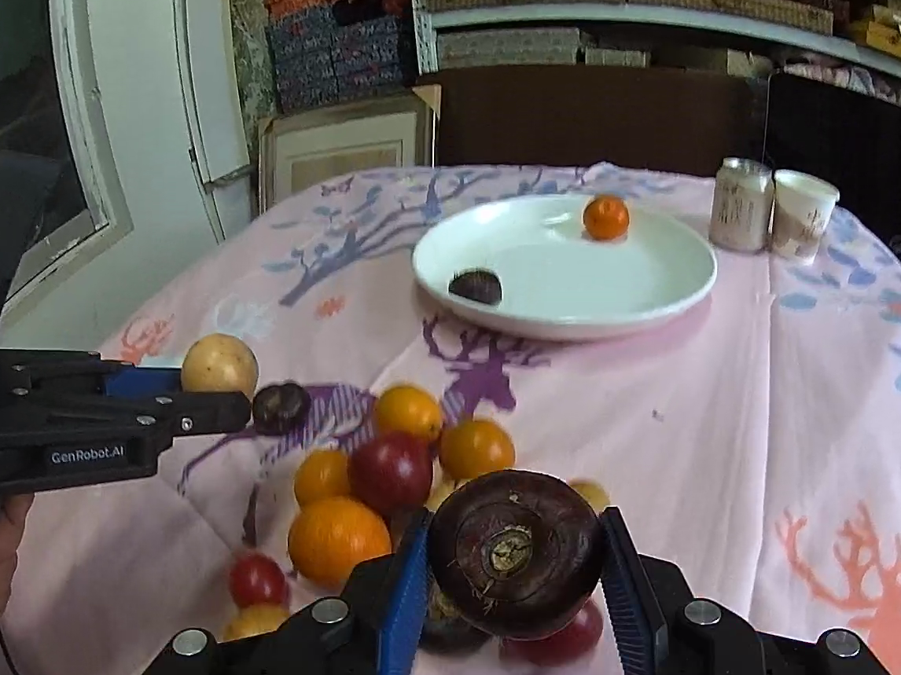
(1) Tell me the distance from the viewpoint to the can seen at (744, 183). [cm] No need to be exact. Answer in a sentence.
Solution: The camera is separated from the can seen at (744, 183) by 41 centimeters.
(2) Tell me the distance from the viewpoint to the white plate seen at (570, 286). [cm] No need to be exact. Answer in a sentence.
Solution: The camera is separated from the white plate seen at (570, 286) by 40 centimeters.
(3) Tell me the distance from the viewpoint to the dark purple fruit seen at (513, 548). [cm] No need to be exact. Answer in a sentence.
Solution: The camera is separated from the dark purple fruit seen at (513, 548) by 11 centimeters.
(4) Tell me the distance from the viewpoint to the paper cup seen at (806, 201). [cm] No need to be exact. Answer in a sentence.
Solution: The camera is separated from the paper cup seen at (806, 201) by 39 centimeters.
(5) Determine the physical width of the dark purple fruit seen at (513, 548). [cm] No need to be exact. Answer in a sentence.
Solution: From the image, the width of the dark purple fruit seen at (513, 548) is estimated at 4 centimeters.
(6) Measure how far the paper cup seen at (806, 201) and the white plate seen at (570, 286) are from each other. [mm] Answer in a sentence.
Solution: Measured in 3D, the distance from the paper cup seen at (806, 201) to the white plate seen at (570, 286) is 258 millimeters.
